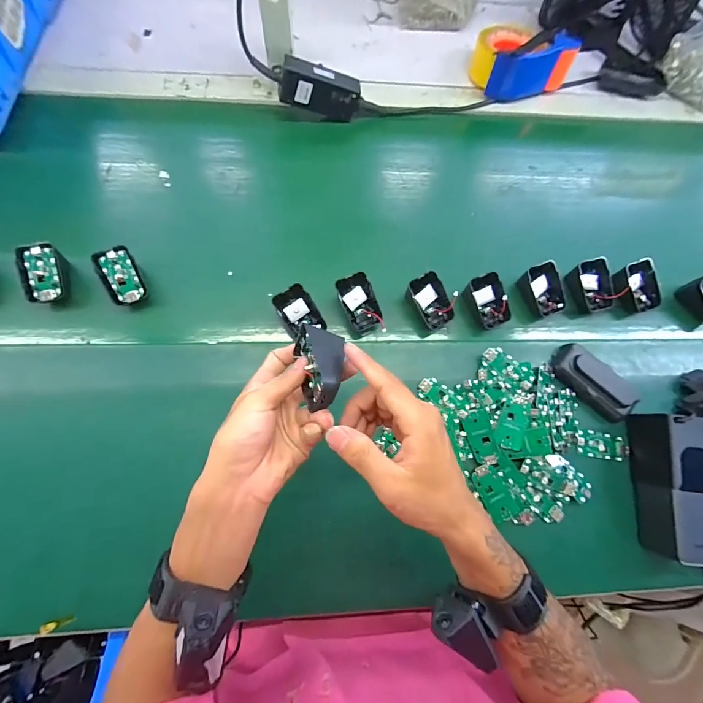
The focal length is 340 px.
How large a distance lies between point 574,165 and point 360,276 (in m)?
0.423

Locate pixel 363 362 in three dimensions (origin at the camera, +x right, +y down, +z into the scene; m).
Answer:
(0.009, 0.008, 0.254)

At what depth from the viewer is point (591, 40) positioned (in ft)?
2.176

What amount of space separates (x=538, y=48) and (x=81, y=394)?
866 millimetres

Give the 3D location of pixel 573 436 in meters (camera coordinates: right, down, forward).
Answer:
(0.273, 0.105, 0.422)

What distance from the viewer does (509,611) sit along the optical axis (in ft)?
0.858

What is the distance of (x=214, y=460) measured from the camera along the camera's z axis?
24.9 centimetres

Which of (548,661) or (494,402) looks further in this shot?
(494,402)

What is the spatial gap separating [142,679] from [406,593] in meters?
0.255

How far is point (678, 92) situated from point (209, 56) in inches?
32.20

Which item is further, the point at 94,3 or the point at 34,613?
the point at 94,3

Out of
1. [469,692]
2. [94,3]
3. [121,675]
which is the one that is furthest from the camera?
[94,3]

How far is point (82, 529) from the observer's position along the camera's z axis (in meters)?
0.451

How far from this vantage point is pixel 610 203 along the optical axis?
56.6cm

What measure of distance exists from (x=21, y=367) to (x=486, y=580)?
535mm

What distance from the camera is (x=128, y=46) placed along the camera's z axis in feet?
1.863

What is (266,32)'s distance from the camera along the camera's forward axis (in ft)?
1.552

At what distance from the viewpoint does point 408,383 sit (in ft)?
1.409

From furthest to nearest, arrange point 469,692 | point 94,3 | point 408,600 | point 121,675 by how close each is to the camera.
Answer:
point 94,3, point 408,600, point 469,692, point 121,675

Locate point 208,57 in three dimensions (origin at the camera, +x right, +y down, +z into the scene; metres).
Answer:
(-0.237, -0.488, 0.568)

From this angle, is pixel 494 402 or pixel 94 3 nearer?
pixel 494 402

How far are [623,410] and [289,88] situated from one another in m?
0.621

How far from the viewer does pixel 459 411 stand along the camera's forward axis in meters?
0.414
